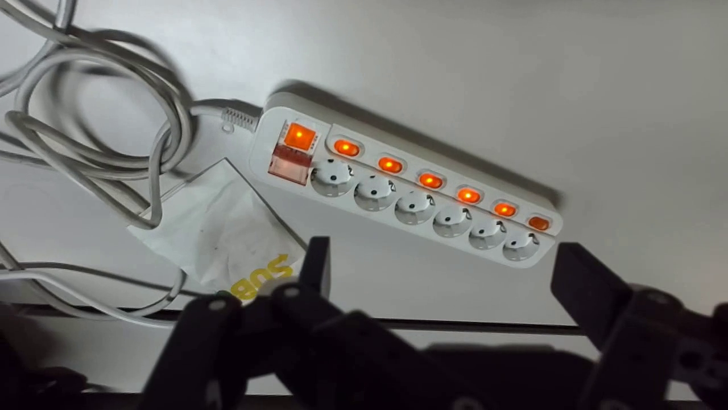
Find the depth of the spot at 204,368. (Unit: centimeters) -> Somewhere near 8.5 centimeters.
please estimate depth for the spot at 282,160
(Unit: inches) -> Looks like 14.0 inches.
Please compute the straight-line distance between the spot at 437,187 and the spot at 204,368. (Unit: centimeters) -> Roughly 32.6 centimeters in a straight line.
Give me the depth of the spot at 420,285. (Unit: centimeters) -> 51.1 centimeters from the camera.
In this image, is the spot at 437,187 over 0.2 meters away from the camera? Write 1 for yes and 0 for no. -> 1
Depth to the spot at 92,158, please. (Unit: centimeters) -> About 37.6 centimeters from the camera.
